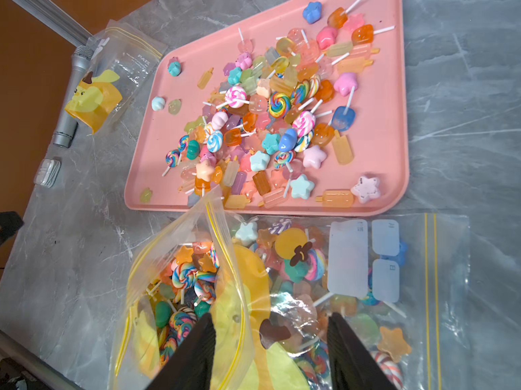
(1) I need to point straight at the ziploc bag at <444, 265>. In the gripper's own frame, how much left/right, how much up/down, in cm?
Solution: right by 12.7cm / down by 2.9cm
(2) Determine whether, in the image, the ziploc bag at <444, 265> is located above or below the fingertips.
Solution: above
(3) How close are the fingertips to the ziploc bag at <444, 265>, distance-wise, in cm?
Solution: 14.7cm
